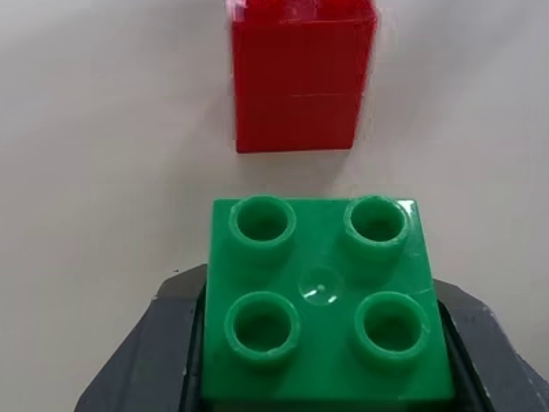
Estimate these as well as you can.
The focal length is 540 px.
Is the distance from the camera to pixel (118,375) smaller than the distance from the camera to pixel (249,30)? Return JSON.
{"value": true}

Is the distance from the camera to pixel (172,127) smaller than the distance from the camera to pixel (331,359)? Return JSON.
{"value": false}

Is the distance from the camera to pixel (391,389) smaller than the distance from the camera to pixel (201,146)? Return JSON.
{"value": true}

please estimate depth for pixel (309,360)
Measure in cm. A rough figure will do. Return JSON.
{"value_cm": 7}

